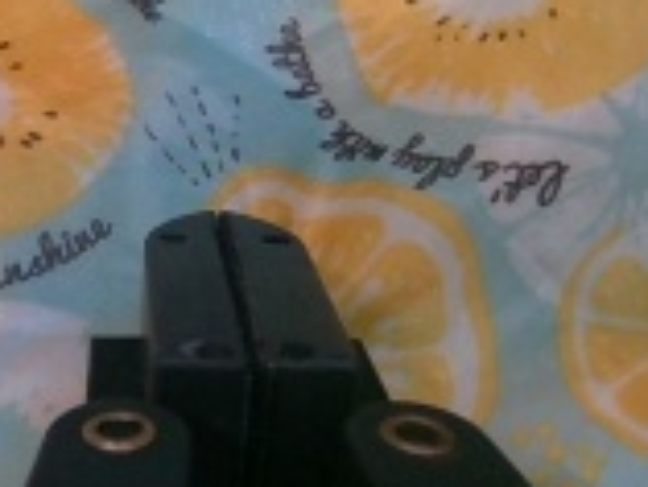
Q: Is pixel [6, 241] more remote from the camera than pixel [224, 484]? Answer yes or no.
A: yes
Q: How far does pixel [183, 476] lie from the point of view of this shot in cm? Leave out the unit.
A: 6.6
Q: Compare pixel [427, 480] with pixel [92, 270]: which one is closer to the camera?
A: pixel [427, 480]
